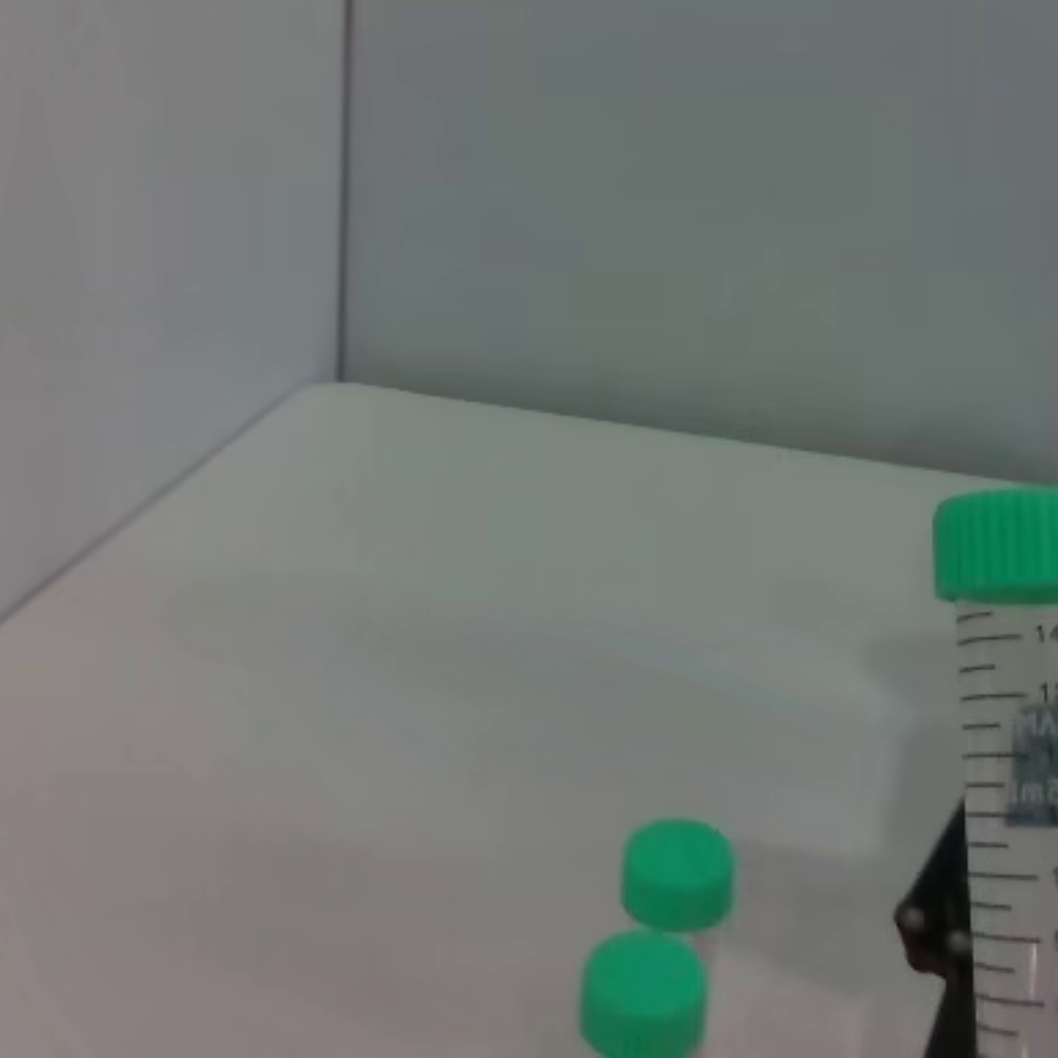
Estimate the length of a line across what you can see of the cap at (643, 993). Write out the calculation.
Actual size ≈ 2.0 cm
Edges: (583, 993), (706, 993)
Size in the image = 706 - 583 = 123 px
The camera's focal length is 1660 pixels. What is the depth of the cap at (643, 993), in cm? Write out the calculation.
Depth = focal length * actual size / size in the image = 1660 * 2.0 / 123 = 27.0 cm
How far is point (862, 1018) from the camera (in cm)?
45.1
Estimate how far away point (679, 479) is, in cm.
78.8
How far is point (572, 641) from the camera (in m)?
0.631
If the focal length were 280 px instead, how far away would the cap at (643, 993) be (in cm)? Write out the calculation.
Depth = focal length * actual size / size in the image = 280 * 2.0 / 123 = 4.6 cm
